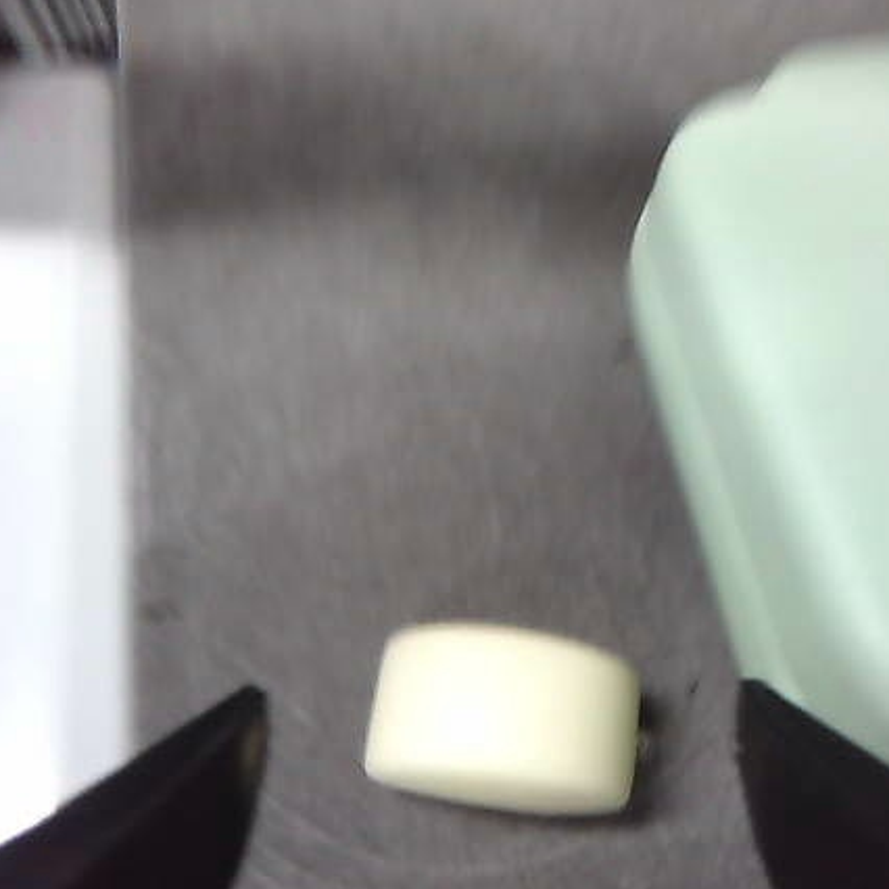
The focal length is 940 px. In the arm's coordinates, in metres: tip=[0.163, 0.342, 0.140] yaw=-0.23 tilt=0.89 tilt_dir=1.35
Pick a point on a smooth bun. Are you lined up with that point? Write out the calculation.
Smooth bun: at (503, 721)
Spot straight below the gripper: (500, 857)
Gap right in the image ≈ 0.000 m
Gap up in the image ≈ 0.022 m
Image right, in the arm's axes = (cos(yaw), sin(yaw)) = (cos(-0.23), sin(-0.23)) = (0.974, -0.228)
Image up, in the arm's axes = (-sin(yaw), cos(yaw)) = (0.228, 0.974)
Move = gap right × image right + gap up × image up = 0.000 × (0.974, -0.228) + 0.022 × (0.228, 0.974) = (0.005, 0.021) m
Target = tip + move = (0.163, 0.342) + (0.005, 0.021) = (0.168, 0.363) m
Distance to move = √(0.005² + 0.021²) = 0.022 m
Lined up (within 0.02 m)? 0.022 ≥ 0.02, so no
